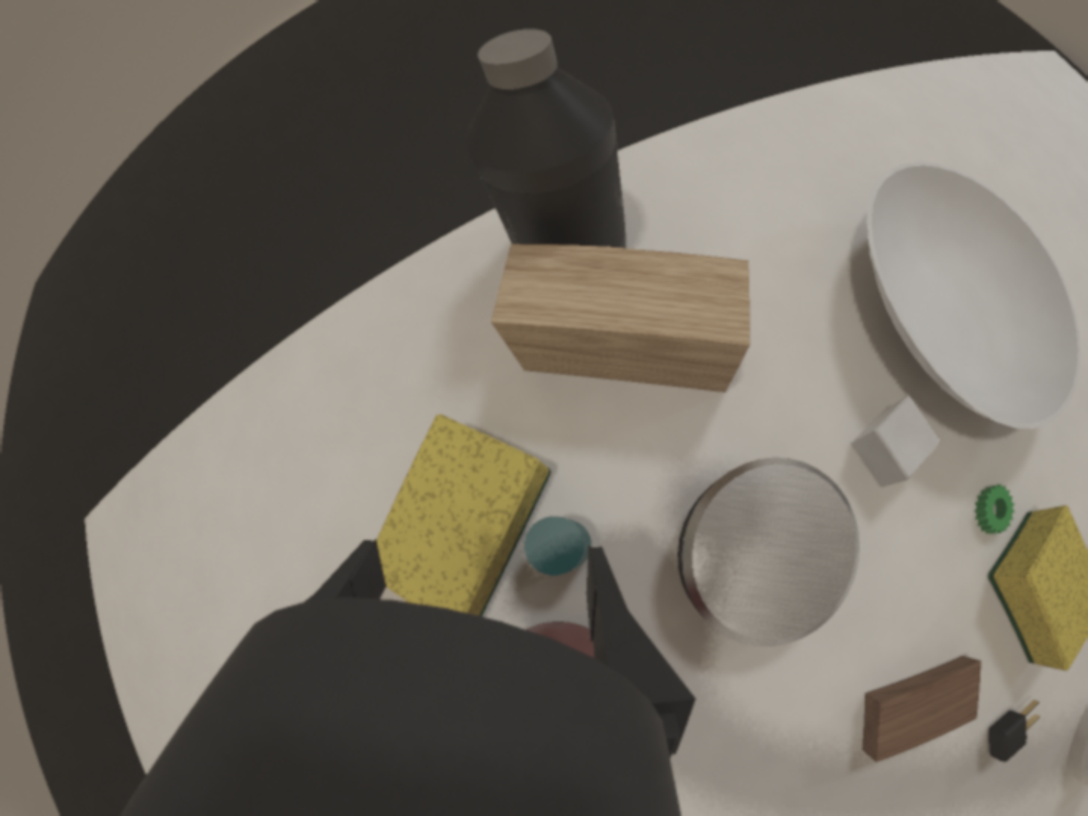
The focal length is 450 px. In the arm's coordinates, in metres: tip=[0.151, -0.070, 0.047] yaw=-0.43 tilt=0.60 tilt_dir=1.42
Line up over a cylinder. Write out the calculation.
Cylinder: at (556, 544)
Going straight down, the gripper lands at: (535, 560)
Offset right in the picture: about 0.010 m
Offset up in the picture: about 0.007 m
Picture right, in the arm's axes = (cos(yaw), sin(yaw)) = (cos(-0.43), sin(-0.43)) = (0.909, -0.417)
Picture up, in the arm's axes = (-sin(yaw), cos(yaw)) = (0.417, 0.909)
Move = offset right * picture right + offset up * picture up = 0.010 * (0.909, -0.417) + 0.007 * (0.417, 0.909) = (0.012, 0.002) m
Target = tip + move = (0.151, -0.070) + (0.012, 0.002) = (0.163, -0.068) m
Distance to move = sqrt(0.012^2 + 0.002^2) = 0.012 m
Lined up before moving (within 0.02 m)? 0.012 < 0.02, so yes
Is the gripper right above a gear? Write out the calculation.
Gear: at (1001, 510)
Going straight down, the gripper lands at: (535, 560)
Offset right in the picture: about 0.272 m
Offset up in the picture: about -0.002 m
Picture right, in the arm's axes = (cos(yaw), sin(yaw)) = (cos(-0.43), sin(-0.43)) = (0.909, -0.417)
Picture up, in the arm's axes = (-sin(yaw), cos(yaw)) = (0.417, 0.909)
Move = offset right * picture right + offset up * picture up = 0.272 * (0.909, -0.417) + (-0.002) * (0.417, 0.909) = (0.246, -0.115) m
Target = tip + move = (0.151, -0.070) + (0.246, -0.115) = (0.397, -0.185) m
Distance to move = sqrt(0.246^2 + (-0.115)^2) = 0.272 m
Lined up (within 0.02 m)? 0.272 >= 0.02, so no
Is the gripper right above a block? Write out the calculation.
Block: at (626, 315)
Going straight down, the gripper lands at: (535, 560)
Offset right in the picture: about 0.045 m
Offset up in the picture: about 0.100 m
Picture right, in the arm's axes = (cos(yaw), sin(yaw)) = (cos(-0.43), sin(-0.43)) = (0.909, -0.417)
Picture up, in the arm's axes = (-sin(yaw), cos(yaw)) = (0.417, 0.909)
Move = offset right * picture right + offset up * picture up = 0.045 * (0.909, -0.417) + 0.100 * (0.417, 0.909) = (0.083, 0.072) m
Target = tip + move = (0.151, -0.070) + (0.083, 0.072) = (0.234, 0.002) m
Distance to move = sqrt(0.083^2 + 0.072^2) = 0.110 m
Lined up (within 0.02 m)? 0.110 >= 0.02, so no
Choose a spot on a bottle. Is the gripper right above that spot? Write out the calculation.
Bottle: at (546, 148)
Going straight down, the gripper lands at: (535, 560)
Offset right in the picture: about 0.021 m
Offset up in the picture: about 0.159 m
Picture right, in the arm's axes = (cos(yaw), sin(yaw)) = (cos(-0.43), sin(-0.43)) = (0.909, -0.417)
Picture up, in the arm's axes = (-sin(yaw), cos(yaw)) = (0.417, 0.909)
Move = offset right * picture right + offset up * picture up = 0.021 * (0.909, -0.417) + 0.159 * (0.417, 0.909) = (0.085, 0.136) m
Target = tip + move = (0.151, -0.070) + (0.085, 0.136) = (0.236, 0.066) m
Distance to move = sqrt(0.085^2 + 0.136^2) = 0.160 m
Lined up (within 0.02 m)? 0.160 >= 0.02, so no
